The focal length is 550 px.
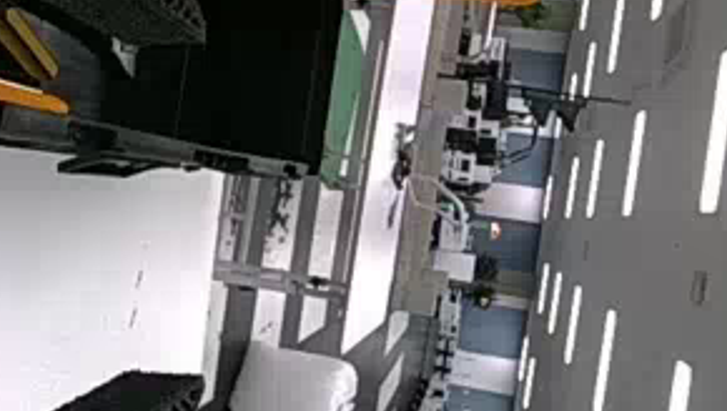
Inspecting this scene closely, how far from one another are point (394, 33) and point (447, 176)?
7.989m

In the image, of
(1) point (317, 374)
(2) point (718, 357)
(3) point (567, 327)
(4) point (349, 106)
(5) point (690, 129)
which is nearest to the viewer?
(1) point (317, 374)

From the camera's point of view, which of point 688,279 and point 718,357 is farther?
point 688,279

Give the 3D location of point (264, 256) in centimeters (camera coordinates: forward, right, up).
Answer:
(275.9, -48.3, -25.6)

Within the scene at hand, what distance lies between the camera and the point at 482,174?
10101mm

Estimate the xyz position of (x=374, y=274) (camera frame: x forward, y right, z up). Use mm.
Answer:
(1630, 38, -206)

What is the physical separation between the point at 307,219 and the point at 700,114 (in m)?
3.562

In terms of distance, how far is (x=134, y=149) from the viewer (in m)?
0.262

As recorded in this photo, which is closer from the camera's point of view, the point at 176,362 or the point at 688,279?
the point at 176,362

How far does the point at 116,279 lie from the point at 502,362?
42.740ft

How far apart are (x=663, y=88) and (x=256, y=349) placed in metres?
5.176

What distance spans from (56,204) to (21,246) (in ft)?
0.130

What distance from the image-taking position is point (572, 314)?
8377 mm

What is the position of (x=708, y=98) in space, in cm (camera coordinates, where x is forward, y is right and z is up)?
(433.8, 291.7, 90.6)

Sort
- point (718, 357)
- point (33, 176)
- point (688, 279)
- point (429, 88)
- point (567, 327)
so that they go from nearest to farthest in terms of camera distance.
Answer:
point (33, 176) → point (718, 357) → point (688, 279) → point (429, 88) → point (567, 327)

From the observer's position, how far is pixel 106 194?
1.531 feet

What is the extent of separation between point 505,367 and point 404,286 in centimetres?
664.4

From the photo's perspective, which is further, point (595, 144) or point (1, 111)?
point (595, 144)

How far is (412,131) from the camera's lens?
1882mm

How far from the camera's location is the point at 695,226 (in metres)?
4.171

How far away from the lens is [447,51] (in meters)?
7.270

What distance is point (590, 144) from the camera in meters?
9.114

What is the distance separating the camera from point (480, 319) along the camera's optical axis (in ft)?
42.804
